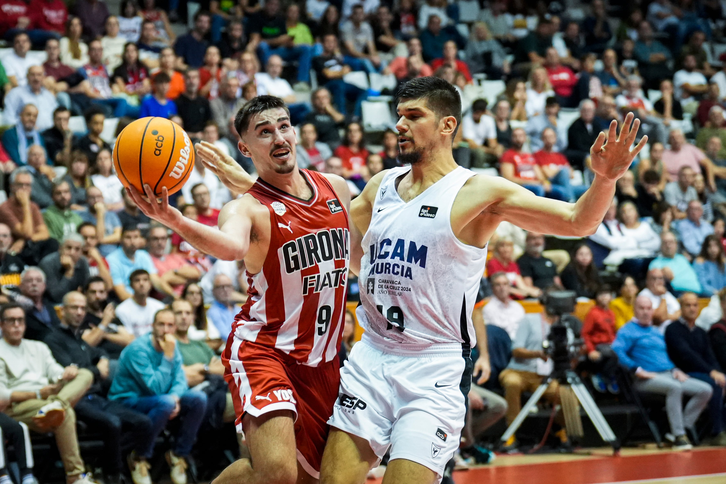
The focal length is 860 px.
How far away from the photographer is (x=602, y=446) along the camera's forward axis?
9.83 metres

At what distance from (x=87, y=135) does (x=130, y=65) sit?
5.95ft

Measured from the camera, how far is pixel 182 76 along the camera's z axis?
12.8 m

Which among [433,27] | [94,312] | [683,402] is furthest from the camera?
[433,27]

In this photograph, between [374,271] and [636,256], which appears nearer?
[374,271]

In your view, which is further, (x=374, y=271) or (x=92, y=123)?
(x=92, y=123)

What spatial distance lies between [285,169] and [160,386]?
410 centimetres

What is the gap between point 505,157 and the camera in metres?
13.3

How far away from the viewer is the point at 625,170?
12.1 feet

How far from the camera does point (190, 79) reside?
12.0m

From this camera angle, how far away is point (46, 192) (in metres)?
10.1

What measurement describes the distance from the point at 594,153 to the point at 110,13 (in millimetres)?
11746

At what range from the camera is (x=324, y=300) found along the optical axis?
4.54 meters

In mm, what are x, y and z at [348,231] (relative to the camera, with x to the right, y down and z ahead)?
(-80, -59, 4695)

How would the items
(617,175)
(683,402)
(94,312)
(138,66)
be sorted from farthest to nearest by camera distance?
(138,66), (683,402), (94,312), (617,175)

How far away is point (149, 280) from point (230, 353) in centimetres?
460

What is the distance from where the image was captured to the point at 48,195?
10.1 m

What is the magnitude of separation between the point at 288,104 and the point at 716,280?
22.1 ft

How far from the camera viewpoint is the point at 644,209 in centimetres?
1355

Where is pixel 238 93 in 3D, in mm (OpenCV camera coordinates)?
(-1822, -2169, 12625)

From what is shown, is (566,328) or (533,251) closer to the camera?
(566,328)

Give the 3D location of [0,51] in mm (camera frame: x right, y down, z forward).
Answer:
(-5050, -2643, 12016)

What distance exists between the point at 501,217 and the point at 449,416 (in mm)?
978
